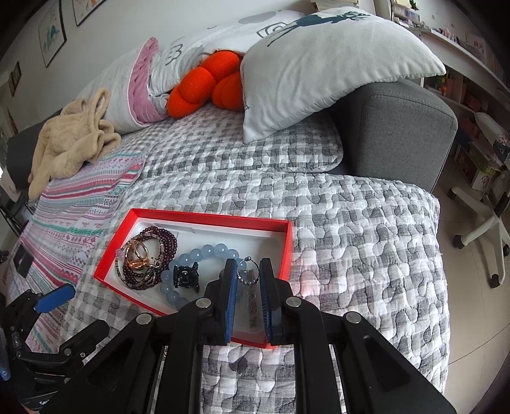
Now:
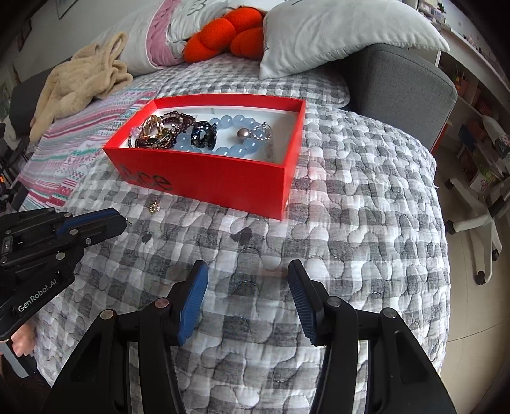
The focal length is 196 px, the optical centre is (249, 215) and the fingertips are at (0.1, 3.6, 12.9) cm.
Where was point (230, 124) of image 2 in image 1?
[212, 255]
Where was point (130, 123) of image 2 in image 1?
[115, 243]
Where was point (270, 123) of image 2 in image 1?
[255, 251]
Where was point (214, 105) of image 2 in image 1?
[194, 223]
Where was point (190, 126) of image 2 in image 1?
[172, 262]
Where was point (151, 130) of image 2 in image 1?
[135, 256]
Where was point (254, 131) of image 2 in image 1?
[237, 273]
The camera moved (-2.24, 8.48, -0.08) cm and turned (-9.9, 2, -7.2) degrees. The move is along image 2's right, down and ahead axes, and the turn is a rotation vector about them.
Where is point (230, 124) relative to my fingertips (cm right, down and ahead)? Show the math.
Same point in image 1: (212, 255)
Lens distortion: too large to triangulate
Depth by eye ≈ 16.3 cm
Right of the camera ≈ -1.6 cm
Down from the camera ≈ -8.2 cm
From the fingertips = (right, down, depth) - fingertips = (-1.6, -8.2, 16.3) - (0.1, 3.6, 12.9) = (-1.7, -11.8, 3.4) cm
Between the fingers? no
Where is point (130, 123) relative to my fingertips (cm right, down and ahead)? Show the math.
Same point in image 1: (115, 243)
Lens distortion: too large to triangulate
Depth by eye ≈ 17.3 cm
Right of the camera ≈ -13.3 cm
Down from the camera ≈ -10.3 cm
From the fingertips = (right, down, depth) - fingertips = (-13.3, -10.3, 17.3) - (0.1, 3.6, 12.9) = (-13.4, -13.9, 4.4) cm
Between the fingers? no
